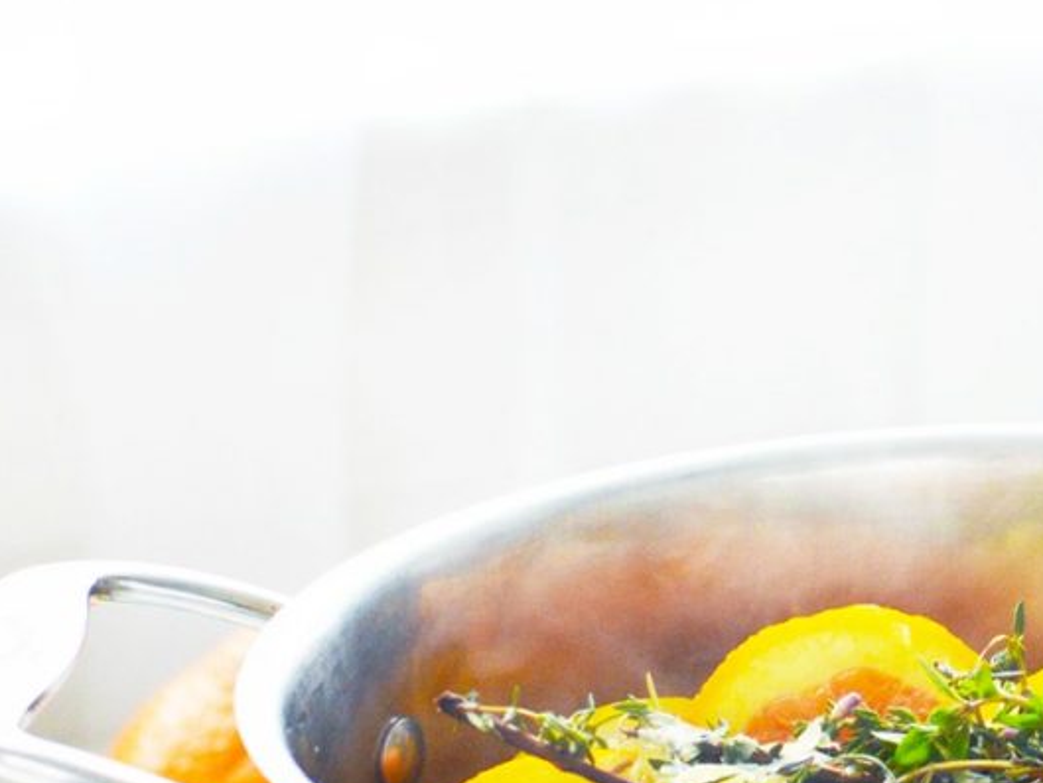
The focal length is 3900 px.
The orange slice at (829, 669) appears at a camera distance of 643 millimeters.
